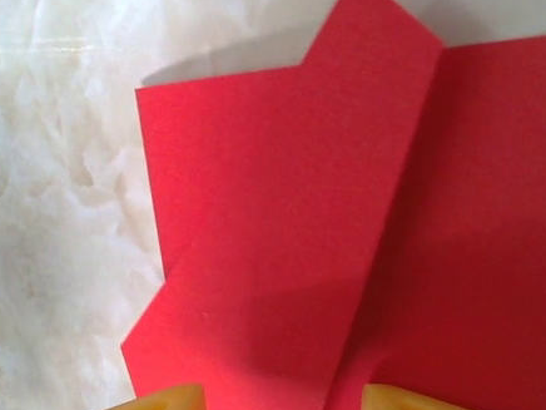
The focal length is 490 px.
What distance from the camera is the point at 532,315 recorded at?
6.8cm

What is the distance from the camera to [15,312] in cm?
22.4

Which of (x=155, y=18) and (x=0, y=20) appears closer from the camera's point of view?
(x=155, y=18)

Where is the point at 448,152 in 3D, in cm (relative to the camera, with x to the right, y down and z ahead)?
(2.6, -0.8, 7.1)

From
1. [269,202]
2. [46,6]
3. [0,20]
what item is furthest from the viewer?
[0,20]

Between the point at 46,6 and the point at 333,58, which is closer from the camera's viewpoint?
the point at 333,58

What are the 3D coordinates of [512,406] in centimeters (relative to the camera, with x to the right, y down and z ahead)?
(3.6, 3.0, 7.2)

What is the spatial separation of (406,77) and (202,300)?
0.070m

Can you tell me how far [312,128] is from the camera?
0.281 ft

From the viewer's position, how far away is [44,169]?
16.7 cm

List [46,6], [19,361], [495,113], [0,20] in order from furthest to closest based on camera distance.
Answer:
[19,361] → [0,20] → [46,6] → [495,113]

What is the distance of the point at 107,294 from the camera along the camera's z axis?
0.156 meters

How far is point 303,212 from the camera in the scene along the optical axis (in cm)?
9.1

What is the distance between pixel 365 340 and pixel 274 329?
0.069 feet

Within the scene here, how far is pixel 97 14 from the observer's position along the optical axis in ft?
0.411

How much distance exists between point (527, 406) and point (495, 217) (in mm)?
29

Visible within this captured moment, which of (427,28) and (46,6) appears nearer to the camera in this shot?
(427,28)

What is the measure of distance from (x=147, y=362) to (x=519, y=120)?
0.115m

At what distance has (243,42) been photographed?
94 millimetres

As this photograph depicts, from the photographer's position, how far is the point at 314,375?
0.097 metres

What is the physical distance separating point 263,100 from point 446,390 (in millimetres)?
60

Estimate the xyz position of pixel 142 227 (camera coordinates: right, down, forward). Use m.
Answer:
(-0.035, 0.006, 0.133)

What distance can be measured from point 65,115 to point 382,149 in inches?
4.24
